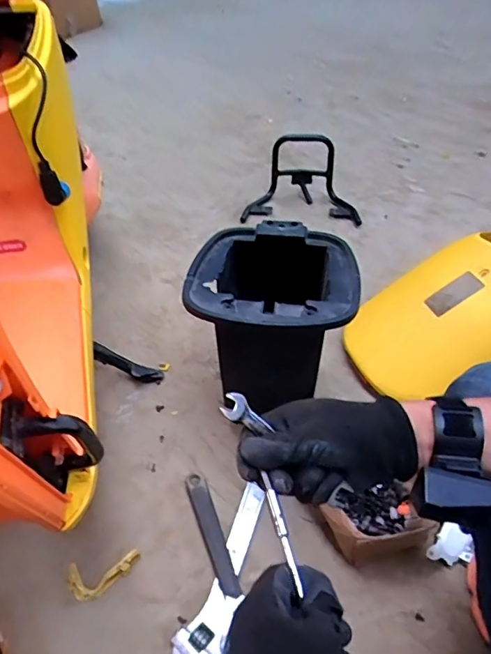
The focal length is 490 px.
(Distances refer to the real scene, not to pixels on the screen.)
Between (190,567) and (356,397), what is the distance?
1.478 ft

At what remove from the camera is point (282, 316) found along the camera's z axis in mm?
648

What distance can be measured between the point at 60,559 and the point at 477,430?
66.9 cm

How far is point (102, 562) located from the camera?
2.495 ft

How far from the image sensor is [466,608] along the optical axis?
712mm

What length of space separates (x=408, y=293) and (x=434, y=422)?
2.053 ft

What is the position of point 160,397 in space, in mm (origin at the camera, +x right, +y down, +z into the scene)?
(-170, 141, 985)

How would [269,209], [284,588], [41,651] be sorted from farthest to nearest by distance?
[269,209], [41,651], [284,588]

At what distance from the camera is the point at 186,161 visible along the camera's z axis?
1610 mm

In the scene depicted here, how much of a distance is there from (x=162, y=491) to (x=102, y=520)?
0.107m

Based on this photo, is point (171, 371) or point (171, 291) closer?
point (171, 371)

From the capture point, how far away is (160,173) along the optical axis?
5.240 feet

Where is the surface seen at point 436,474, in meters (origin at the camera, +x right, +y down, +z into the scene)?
(0.142, 0.109, 0.364)

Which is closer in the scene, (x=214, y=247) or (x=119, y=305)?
(x=214, y=247)

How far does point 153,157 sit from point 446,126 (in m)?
1.181

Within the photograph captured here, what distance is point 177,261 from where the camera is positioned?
4.251 feet

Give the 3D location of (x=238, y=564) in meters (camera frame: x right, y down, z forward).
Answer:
(-0.011, 0.358, 0.740)

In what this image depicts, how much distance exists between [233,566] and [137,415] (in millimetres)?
345

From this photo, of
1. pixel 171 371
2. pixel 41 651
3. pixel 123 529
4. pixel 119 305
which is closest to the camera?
pixel 41 651

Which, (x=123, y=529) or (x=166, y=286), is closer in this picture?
(x=123, y=529)

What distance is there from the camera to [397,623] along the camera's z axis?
2.296 ft

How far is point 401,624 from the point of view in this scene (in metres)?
0.699

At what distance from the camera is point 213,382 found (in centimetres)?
100.2
